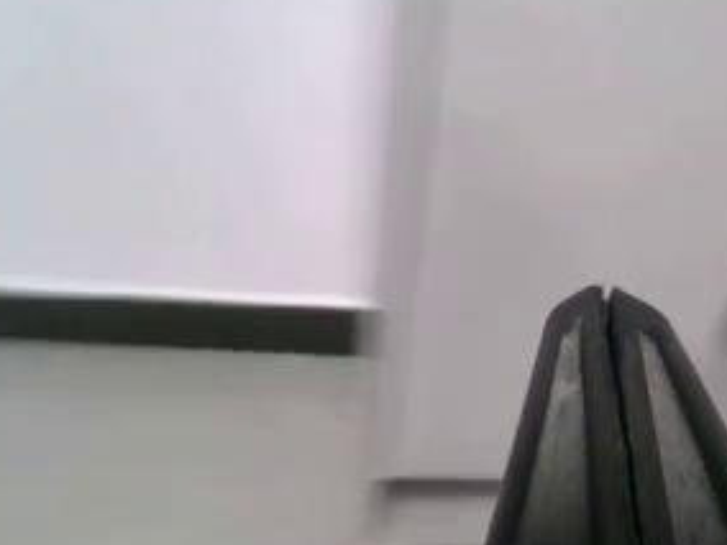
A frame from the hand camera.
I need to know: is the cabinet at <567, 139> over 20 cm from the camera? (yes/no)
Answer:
Yes.
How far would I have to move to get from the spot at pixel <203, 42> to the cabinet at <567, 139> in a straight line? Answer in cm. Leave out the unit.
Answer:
28.6
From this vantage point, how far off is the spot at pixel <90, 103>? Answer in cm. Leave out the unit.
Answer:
58.3
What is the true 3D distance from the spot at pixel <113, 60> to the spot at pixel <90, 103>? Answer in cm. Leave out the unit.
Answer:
3.4
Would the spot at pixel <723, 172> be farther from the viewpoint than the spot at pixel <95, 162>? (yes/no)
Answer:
No.
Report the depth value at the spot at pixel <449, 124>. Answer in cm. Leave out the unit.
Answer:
35.7
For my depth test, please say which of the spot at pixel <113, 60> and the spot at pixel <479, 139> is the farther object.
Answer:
spot at pixel <113, 60>
